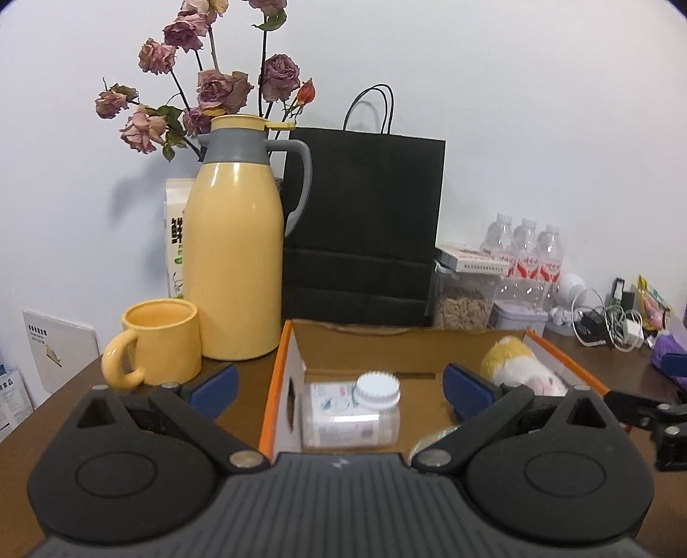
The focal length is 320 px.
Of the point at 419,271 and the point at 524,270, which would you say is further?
the point at 524,270

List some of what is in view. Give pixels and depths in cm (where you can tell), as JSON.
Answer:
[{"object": "open cardboard box", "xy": [281, 378], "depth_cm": 25.0}, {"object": "white ribbed cap", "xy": [377, 390], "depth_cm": 25.5}, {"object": "brown table", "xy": [60, 412]}, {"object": "yellow mug", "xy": [161, 341], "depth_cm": 29.4}]

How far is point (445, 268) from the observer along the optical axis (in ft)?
1.588

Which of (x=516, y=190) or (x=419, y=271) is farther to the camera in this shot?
(x=516, y=190)

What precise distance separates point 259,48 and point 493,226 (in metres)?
0.589

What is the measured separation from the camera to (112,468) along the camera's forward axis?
4.5 cm

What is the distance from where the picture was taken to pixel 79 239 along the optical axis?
0.610 metres

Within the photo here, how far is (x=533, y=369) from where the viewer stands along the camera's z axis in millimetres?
243

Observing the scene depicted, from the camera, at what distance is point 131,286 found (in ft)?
2.095

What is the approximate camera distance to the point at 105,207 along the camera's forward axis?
0.590 meters

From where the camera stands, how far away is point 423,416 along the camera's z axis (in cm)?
31.4

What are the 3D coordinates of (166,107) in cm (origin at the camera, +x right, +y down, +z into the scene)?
(-28.2, -28.9, 40.3)

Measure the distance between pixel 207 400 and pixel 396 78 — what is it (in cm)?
61.7

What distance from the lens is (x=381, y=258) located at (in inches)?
19.57

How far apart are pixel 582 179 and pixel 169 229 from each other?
82.2 centimetres

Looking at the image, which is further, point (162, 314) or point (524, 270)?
point (524, 270)

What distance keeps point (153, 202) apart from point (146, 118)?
0.940ft

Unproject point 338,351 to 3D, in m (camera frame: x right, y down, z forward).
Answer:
(-0.004, 0.077, 0.373)
